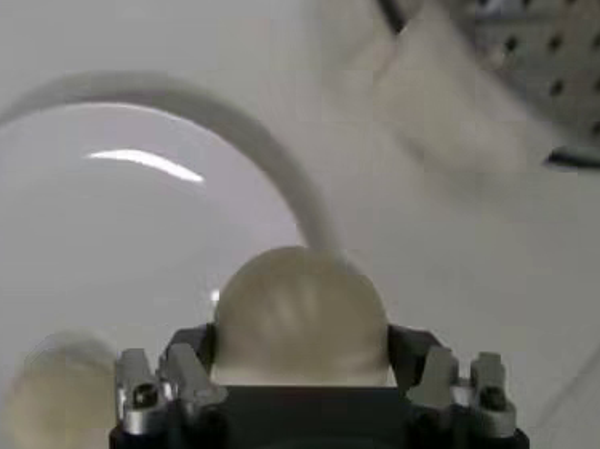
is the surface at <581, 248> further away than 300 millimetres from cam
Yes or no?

yes

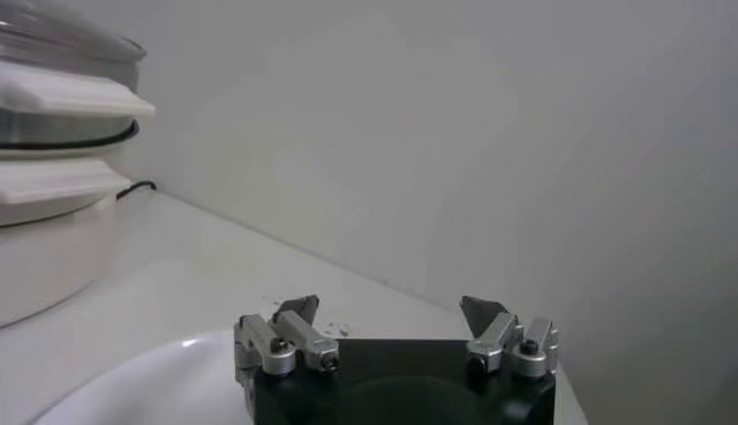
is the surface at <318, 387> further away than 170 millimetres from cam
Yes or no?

no

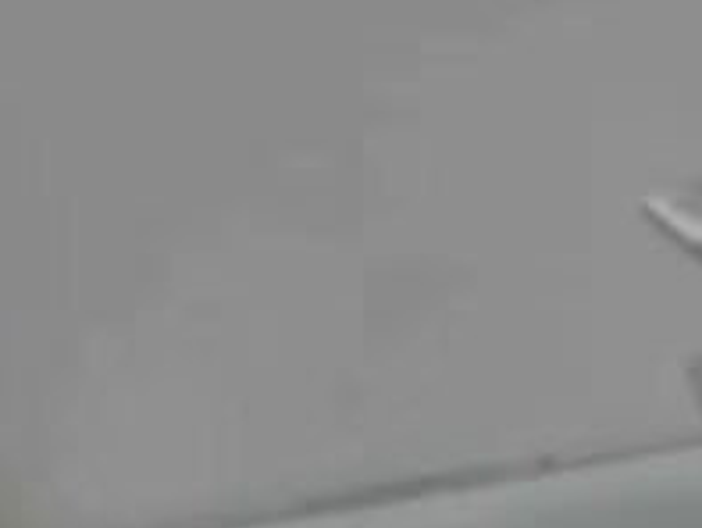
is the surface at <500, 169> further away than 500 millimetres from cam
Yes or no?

yes

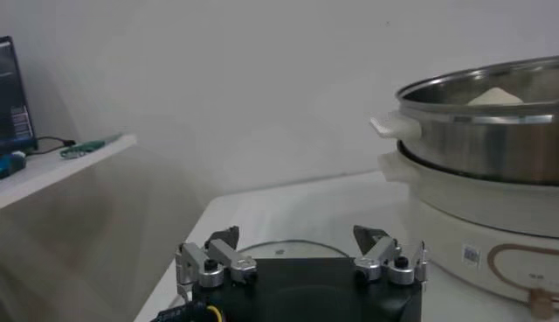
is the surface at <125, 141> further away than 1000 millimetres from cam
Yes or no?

no

